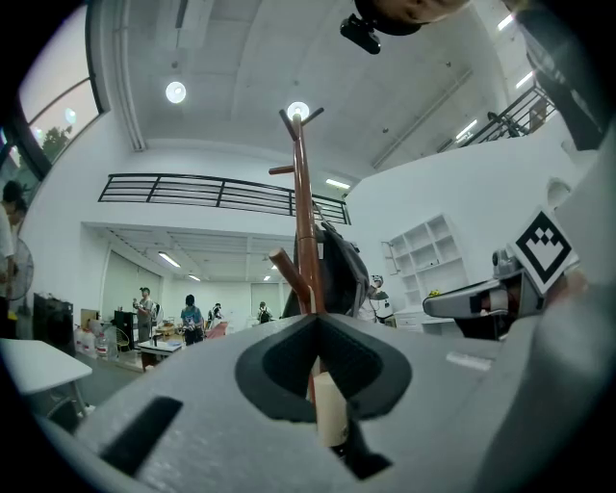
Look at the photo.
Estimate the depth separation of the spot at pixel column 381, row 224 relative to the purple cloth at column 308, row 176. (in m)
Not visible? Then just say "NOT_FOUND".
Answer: NOT_FOUND
How far would I have to move to get from the spot at pixel column 342, row 205 to the coat rack pole at column 305, row 231 in a straight line in m? Not visible? Then just say "NOT_FOUND".
Answer: 3.83 meters
